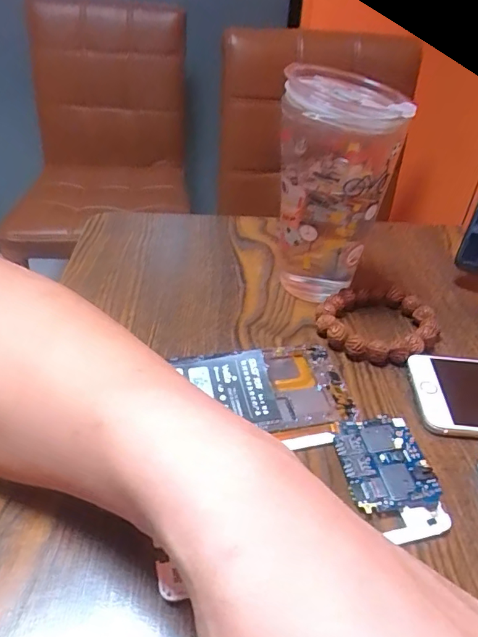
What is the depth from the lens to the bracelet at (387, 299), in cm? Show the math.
Edge pixels: (315, 325), (439, 329)
Physical span across the line of sight ≈ 9.1 cm
Span in pixels = √((439 - 315)² + (329 - 325)²) = 124 px
Focal length ≈ 490 px
Distance = focal length · physical span / span in pixels = 490 · 9.1 / 124 = 36.0 cm
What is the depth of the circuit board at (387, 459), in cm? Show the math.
Edge pixels: (343, 474), (436, 475)
Physical span across the line of sight ≈ 5.0 cm
Span in pixels = √((436 - 343)² + (475 - 474)²) = 93 px
Distance = focal length · physical span / span in pixels = 490 · 5.0 / 93 = 26.3 cm
